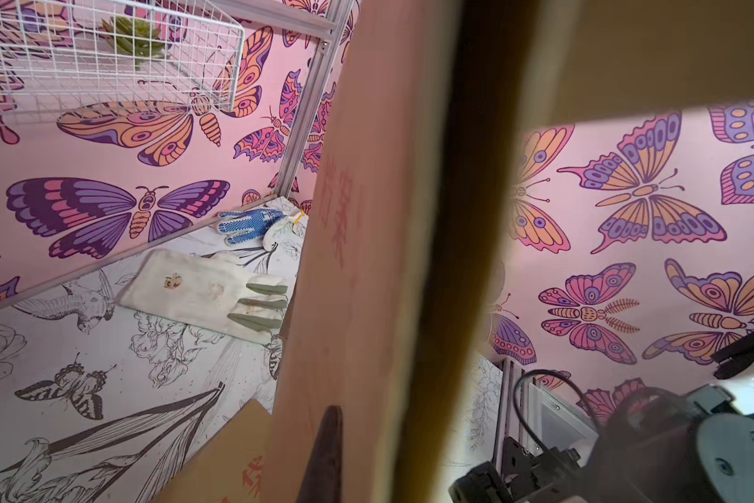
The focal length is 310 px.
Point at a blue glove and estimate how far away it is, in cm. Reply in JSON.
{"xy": [245, 226], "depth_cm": 70.9}
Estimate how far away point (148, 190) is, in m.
0.55
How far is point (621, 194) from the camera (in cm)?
56.1
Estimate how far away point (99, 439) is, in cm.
36.6
